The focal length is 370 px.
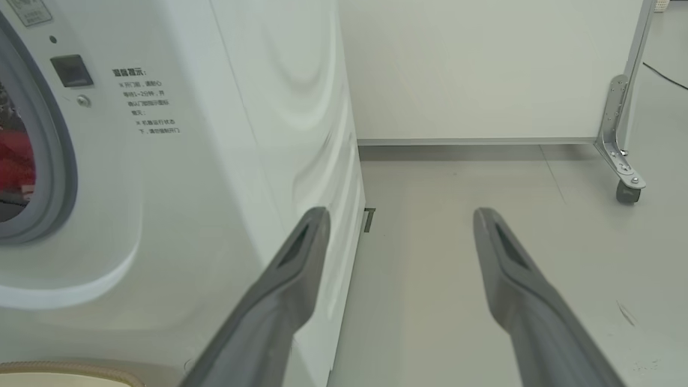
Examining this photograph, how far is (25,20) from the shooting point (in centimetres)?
26.2

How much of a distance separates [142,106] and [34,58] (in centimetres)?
9.0

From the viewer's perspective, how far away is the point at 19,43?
0.27 metres

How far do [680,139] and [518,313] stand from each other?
1.28 m

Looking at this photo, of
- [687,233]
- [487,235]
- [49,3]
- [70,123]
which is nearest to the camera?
[487,235]

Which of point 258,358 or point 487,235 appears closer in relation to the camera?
point 258,358

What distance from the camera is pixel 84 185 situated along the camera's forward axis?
1.126 ft

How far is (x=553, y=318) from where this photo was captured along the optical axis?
0.228 ft

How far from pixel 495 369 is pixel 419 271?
0.763 feet

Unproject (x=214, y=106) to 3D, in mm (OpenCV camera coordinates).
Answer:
(-92, -61, 274)

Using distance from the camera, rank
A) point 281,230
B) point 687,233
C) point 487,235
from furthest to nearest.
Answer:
point 687,233, point 281,230, point 487,235

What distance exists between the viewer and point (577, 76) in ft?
2.58

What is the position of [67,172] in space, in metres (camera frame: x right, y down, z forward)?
(-0.236, -0.018, 0.336)

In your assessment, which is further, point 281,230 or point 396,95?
point 396,95

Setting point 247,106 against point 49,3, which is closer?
point 49,3

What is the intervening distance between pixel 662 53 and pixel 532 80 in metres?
1.43

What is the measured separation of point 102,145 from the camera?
312mm

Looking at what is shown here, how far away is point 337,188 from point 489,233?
0.53m

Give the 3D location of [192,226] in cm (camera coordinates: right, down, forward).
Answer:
(-12.9, 2.8, 32.4)

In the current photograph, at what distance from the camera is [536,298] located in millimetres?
75

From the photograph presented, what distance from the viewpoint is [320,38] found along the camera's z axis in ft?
1.80

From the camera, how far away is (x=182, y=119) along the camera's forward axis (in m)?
0.27

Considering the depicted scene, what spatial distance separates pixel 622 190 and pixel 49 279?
1.00m
